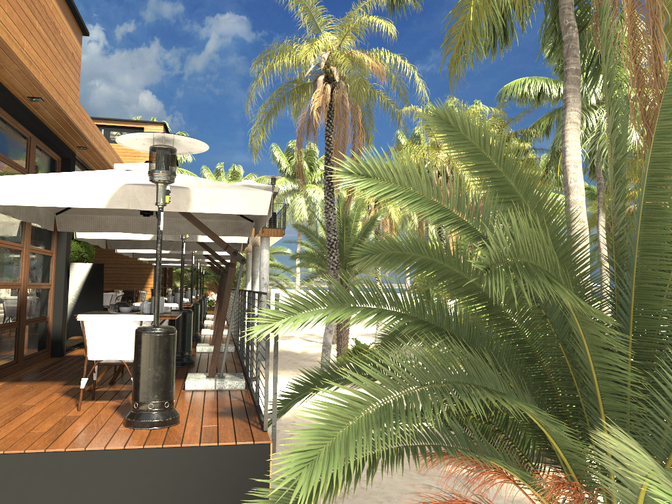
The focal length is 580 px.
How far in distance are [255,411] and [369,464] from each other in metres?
1.71

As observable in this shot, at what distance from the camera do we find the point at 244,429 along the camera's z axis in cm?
422

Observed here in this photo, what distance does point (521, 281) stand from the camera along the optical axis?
7.78 ft

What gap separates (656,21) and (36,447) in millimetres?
6127

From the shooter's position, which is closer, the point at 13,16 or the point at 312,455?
the point at 312,455

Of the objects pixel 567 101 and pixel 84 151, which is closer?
pixel 84 151

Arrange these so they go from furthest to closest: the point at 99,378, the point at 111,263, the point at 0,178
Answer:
1. the point at 111,263
2. the point at 99,378
3. the point at 0,178

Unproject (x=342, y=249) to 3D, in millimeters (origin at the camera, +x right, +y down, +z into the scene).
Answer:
(244, 289, 20606)

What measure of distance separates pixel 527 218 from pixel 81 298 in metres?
7.82

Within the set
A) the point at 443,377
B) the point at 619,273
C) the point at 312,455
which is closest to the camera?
the point at 312,455

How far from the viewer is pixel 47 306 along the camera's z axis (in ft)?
26.3

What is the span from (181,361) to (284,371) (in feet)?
40.2

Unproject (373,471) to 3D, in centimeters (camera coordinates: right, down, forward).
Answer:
(21, 130, 328)

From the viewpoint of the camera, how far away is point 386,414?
9.07 feet

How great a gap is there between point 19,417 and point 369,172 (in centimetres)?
331

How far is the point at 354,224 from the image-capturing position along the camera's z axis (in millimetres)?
21372

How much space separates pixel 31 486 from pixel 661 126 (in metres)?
4.19

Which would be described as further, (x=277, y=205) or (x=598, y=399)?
(x=277, y=205)

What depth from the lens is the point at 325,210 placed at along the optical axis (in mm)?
21622

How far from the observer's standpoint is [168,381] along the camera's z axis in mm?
4314

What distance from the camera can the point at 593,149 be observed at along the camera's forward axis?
2602 centimetres

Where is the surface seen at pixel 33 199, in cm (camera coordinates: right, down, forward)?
(-246, -33, 474)

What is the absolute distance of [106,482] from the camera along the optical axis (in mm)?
3693
